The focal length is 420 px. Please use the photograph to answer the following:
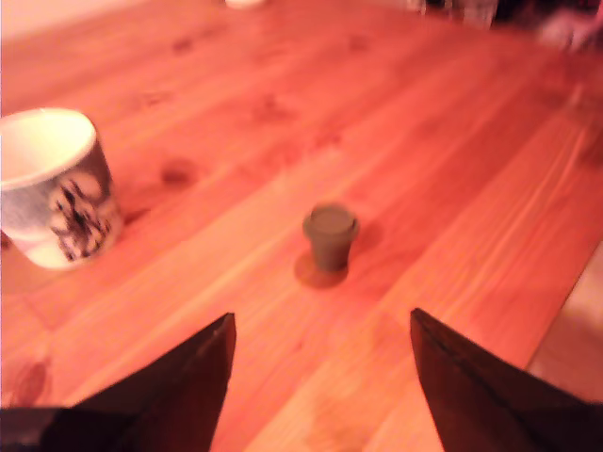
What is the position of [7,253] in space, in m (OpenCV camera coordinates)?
(-0.214, 0.017, 0.308)

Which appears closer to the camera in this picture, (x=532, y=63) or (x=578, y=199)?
(x=578, y=199)

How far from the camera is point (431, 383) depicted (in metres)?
0.108

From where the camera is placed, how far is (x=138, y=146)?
15.72 inches

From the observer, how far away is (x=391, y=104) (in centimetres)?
44.0

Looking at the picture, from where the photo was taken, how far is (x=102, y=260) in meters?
0.301

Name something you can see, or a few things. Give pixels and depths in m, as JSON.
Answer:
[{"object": "brown capsule", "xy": [330, 235], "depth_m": 0.256}, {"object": "cup", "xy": [52, 188], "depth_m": 0.250}]

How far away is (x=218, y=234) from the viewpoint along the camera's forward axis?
0.316 metres

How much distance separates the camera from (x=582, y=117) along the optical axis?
1.346 ft

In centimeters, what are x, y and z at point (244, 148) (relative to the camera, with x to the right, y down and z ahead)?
(-5.5, -7.5, 39.3)

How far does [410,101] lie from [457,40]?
0.554ft

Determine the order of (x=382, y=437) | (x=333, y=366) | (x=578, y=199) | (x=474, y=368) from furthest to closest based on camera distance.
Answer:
(x=578, y=199) > (x=333, y=366) > (x=382, y=437) > (x=474, y=368)

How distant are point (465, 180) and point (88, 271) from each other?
0.970ft

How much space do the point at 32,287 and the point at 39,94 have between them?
0.293m

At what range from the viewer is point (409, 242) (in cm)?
30.5

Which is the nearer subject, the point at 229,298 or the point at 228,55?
the point at 229,298

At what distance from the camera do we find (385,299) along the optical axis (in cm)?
27.0

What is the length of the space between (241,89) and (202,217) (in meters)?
0.206
